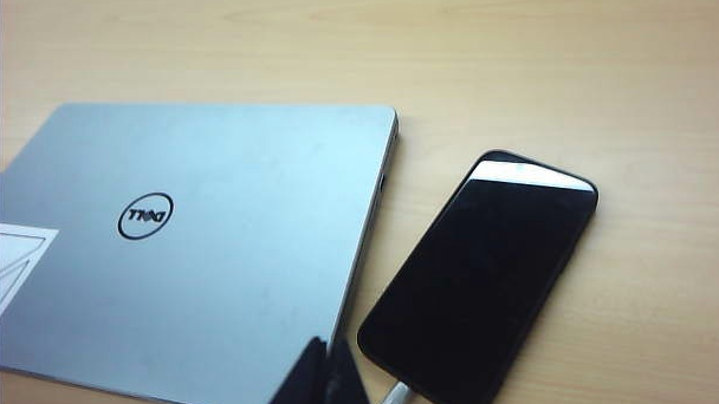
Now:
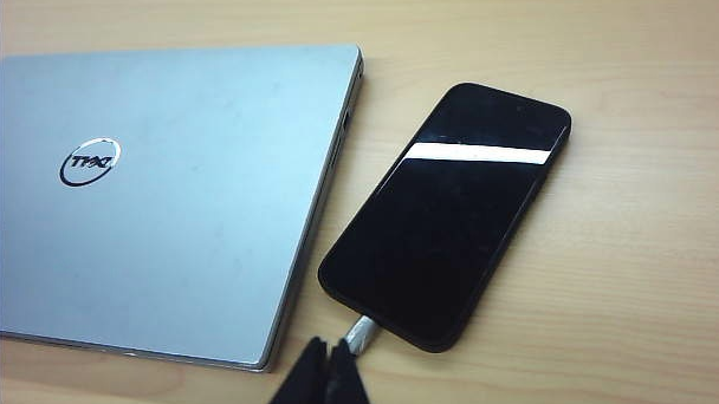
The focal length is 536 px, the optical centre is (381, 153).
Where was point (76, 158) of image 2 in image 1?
[132, 212]
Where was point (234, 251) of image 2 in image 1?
[280, 312]
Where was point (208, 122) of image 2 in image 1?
[254, 180]
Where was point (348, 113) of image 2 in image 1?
[384, 176]
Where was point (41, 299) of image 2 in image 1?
[104, 351]
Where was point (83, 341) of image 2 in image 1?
[143, 395]
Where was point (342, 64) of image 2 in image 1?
[379, 127]
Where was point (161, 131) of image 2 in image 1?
[210, 187]
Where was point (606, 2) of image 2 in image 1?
[632, 69]
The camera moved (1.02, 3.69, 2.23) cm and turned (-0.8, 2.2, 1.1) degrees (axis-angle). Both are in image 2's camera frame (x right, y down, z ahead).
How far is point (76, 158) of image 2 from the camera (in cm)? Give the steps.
Match in image 1: (132, 212)
Lens distortion: small
Corrected for the turn = (132, 212) rotated by (0.8, -2.2, -1.1) degrees = (108, 211)
Parallax in y = 211 - 158 = 53 px
Pixels from centre = 211 - 153 = 58 px
Depth = (focal length * move down - pixels from centre * move ahead) / parallax = (536 * 3.69 - 58 * 2.23) / 53 = (1977.84 - 129.34) / 53 = 1848.5 / 53 = 34.9 cm
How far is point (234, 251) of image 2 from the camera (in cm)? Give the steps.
Match in image 1: (280, 312)
Lens distortion: small
Corrected for the turn = (280, 312) rotated by (0.8, -2.2, -1.1) degrees = (262, 307)
Parallax in y = 307 - 251 = 56 px
Pixels from centre = 307 - 153 = 154 px
Depth = (focal length * move down - pixels from centre * move ahead) / parallax = (536 * 3.69 - 154 * 2.23) / 56 = (1977.84 - 343.42) / 56 = 1634.42 / 56 = 29.2 cm
